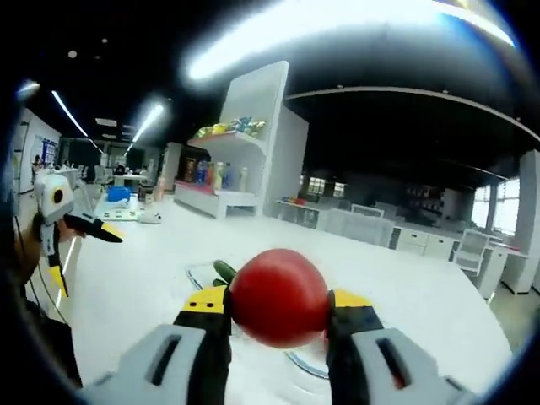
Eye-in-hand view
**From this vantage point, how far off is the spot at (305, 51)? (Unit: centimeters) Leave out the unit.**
205

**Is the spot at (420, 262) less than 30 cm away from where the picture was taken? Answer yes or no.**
no

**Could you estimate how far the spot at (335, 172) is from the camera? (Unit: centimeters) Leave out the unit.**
366

